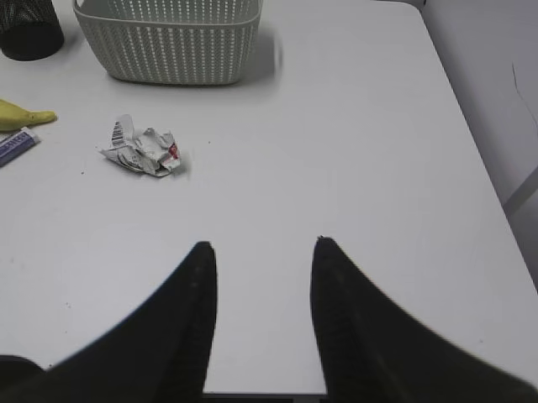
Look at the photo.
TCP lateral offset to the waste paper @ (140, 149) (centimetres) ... 12 to the left
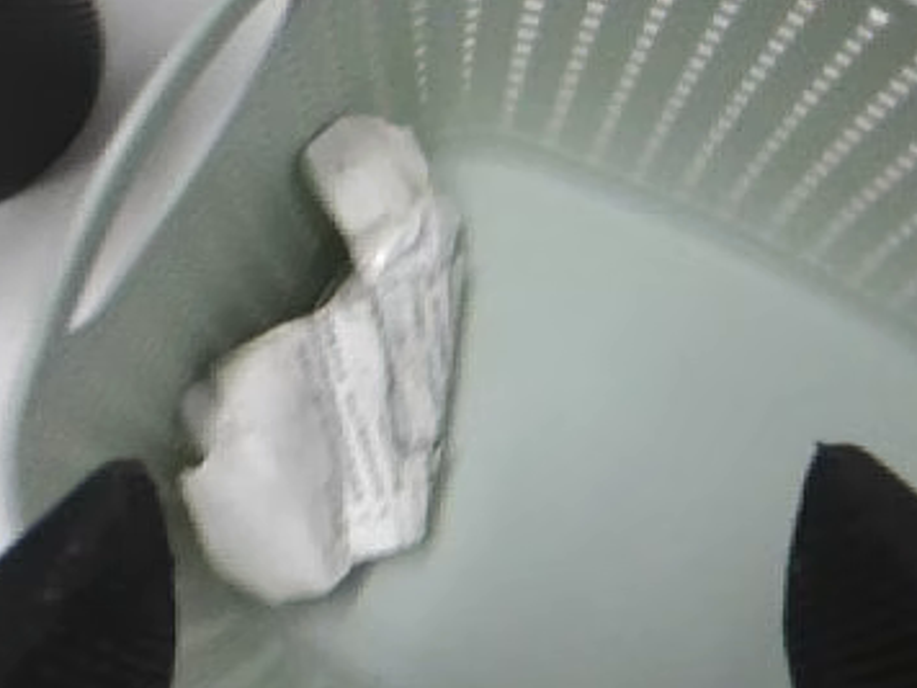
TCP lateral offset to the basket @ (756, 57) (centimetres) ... 5 to the right
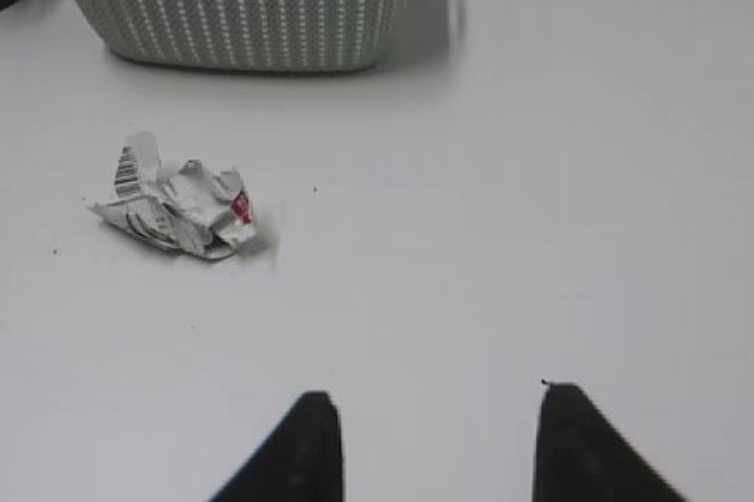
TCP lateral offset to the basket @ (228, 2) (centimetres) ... 11 to the left
